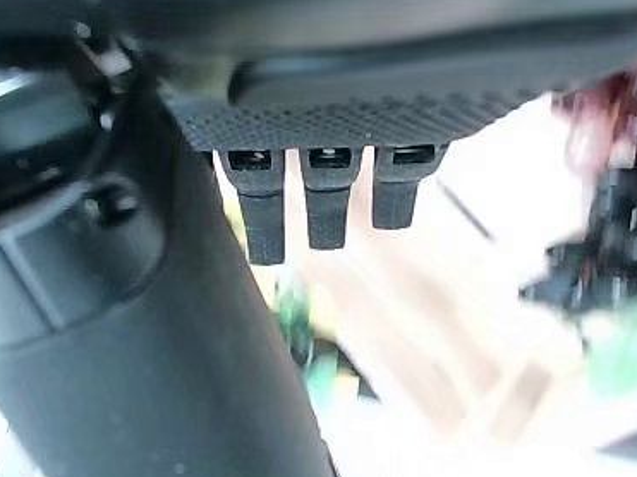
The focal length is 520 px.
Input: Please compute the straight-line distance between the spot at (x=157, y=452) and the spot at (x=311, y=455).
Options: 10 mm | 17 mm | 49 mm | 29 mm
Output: 29 mm
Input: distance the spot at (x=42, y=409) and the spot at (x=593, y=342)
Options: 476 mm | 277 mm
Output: 277 mm
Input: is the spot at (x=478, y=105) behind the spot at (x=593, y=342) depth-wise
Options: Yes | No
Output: No
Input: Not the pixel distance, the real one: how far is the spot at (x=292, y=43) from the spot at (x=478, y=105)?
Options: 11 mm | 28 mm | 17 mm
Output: 28 mm
